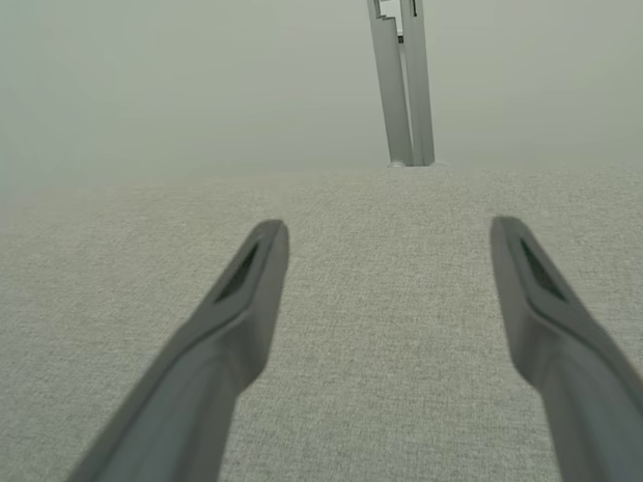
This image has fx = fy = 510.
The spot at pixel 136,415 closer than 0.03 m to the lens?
nope
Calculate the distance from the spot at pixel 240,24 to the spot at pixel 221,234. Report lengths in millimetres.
Roughly 489 mm in a straight line.
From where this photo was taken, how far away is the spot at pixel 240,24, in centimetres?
It's 79.1 cm away.
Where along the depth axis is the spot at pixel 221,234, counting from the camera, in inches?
17.2 in or so.
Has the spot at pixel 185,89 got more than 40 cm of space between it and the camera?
yep
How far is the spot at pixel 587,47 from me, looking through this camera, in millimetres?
Its depth is about 640 mm.
